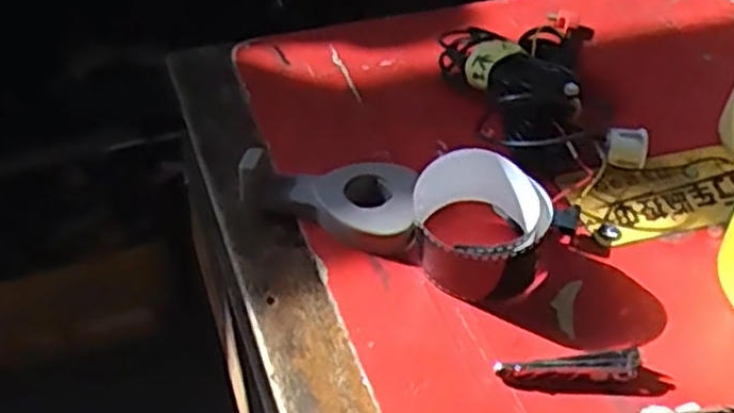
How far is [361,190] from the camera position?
42.1 centimetres

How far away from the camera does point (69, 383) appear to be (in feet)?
4.447

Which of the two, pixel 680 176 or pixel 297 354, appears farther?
pixel 680 176

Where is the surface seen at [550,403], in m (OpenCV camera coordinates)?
(0.078, 0.084, 0.347)

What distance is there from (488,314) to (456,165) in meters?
0.072

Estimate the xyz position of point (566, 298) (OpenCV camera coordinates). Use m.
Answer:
(0.095, 0.044, 0.391)

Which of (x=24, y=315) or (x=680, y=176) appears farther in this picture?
(x=24, y=315)

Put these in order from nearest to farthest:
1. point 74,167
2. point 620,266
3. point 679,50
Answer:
point 620,266
point 679,50
point 74,167

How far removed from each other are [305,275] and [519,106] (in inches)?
6.16

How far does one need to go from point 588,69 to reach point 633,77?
1.14 inches

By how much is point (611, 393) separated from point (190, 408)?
124.0 centimetres

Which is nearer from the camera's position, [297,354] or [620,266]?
[297,354]

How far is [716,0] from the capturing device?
0.611 meters

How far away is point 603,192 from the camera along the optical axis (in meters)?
0.445

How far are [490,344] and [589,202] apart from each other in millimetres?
111

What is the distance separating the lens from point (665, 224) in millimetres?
431

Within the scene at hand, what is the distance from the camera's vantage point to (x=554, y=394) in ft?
1.145

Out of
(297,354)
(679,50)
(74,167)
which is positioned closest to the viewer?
(297,354)

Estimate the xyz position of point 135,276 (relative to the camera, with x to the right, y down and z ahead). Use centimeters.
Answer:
(-37.0, 11.1, 130.0)

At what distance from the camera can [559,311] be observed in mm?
385

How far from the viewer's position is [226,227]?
42.6 centimetres

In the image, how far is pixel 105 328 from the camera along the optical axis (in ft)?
4.353
